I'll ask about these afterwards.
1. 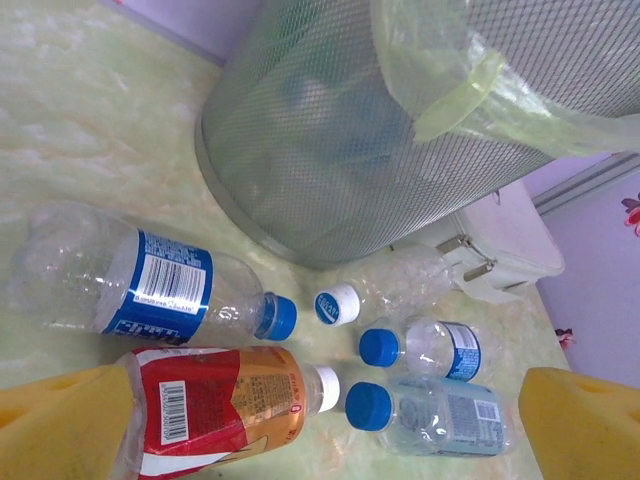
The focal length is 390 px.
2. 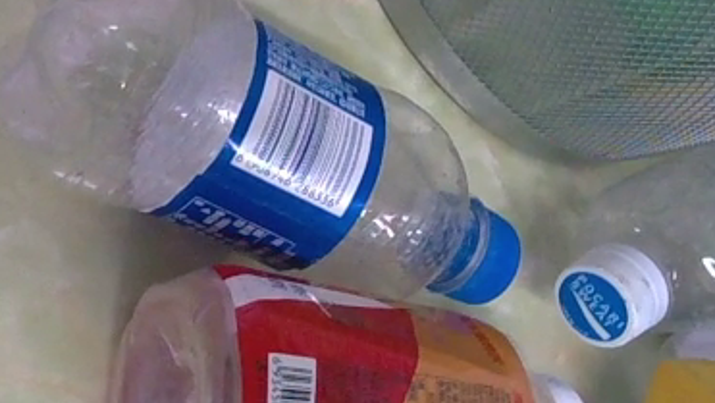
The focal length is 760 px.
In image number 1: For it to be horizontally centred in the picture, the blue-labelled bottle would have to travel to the right.
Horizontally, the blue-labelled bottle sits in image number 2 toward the left.
